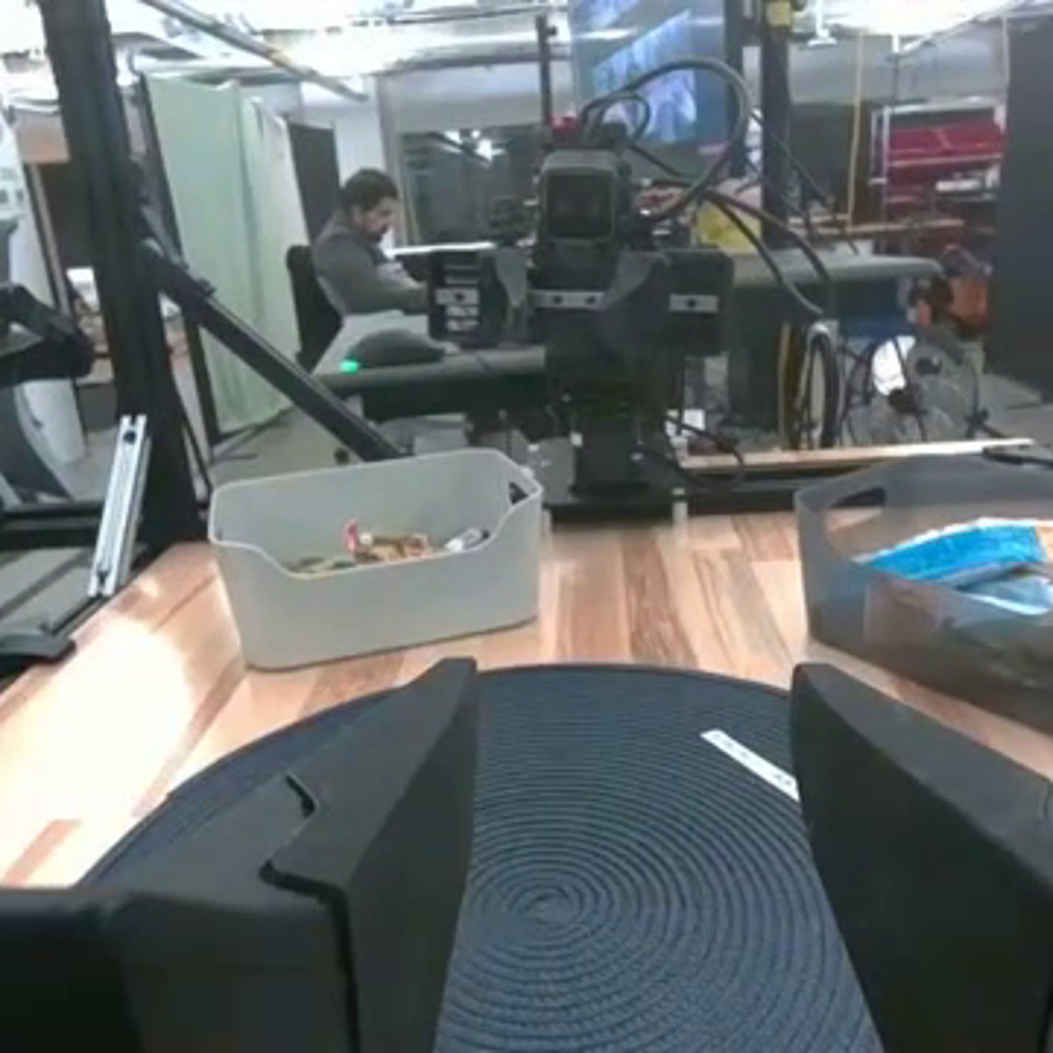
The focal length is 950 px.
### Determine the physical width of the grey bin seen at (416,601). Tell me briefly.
The span of the grey bin seen at (416,601) from edge to edge is 18.1 cm.

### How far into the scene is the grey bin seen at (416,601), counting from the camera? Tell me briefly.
The z-distance from the camera to the grey bin seen at (416,601) is 55.6 cm.

